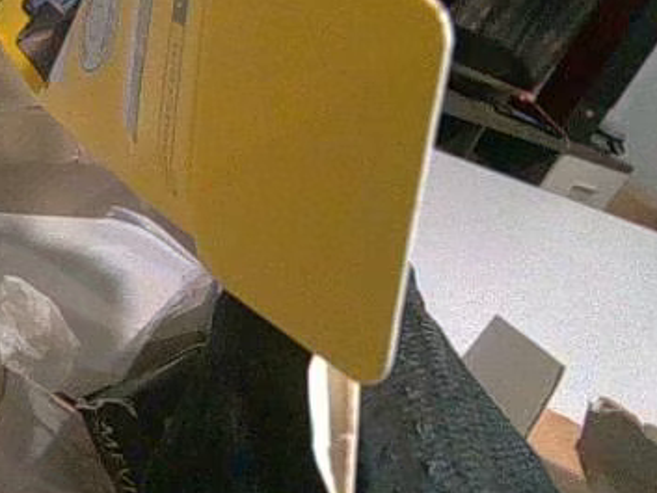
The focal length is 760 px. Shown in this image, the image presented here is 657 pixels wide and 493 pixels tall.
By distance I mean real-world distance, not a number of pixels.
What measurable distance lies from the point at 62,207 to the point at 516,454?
0.755ft

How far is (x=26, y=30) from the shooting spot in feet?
0.53

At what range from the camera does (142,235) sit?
28.4 centimetres

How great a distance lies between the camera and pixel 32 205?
26.0 cm

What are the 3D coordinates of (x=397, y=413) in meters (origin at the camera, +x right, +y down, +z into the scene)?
(0.006, 0.014, 0.065)

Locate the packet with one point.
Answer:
(224, 110)

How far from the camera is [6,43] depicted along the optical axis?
0.16 metres

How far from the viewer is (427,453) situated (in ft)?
0.21

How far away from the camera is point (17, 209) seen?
0.846 feet

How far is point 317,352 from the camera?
0.210ft

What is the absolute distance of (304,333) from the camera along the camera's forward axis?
64 millimetres

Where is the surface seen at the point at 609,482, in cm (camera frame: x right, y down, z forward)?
(9.4, 8.0, 26.8)
